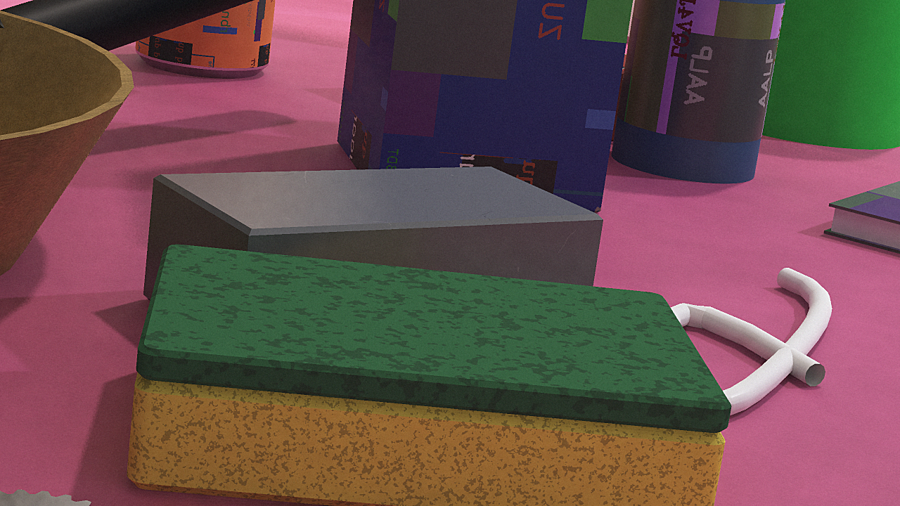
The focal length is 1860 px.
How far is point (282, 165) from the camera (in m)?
0.60
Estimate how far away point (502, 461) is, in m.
0.34
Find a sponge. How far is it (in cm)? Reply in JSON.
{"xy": [416, 388], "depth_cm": 33.6}
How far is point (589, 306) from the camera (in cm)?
39.2
